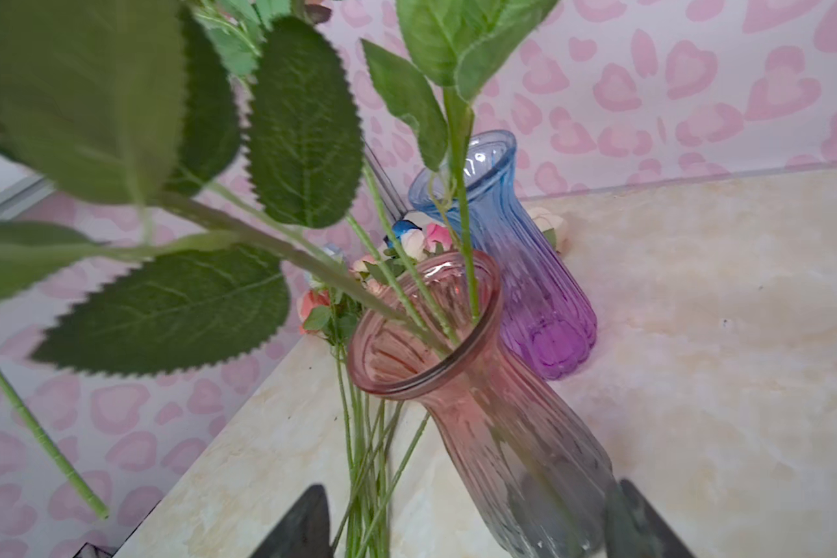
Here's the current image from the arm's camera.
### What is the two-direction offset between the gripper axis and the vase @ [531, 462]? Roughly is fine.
right: 40 millimetres, down: 139 millimetres

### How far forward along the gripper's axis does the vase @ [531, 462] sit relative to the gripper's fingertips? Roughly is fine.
127 millimetres

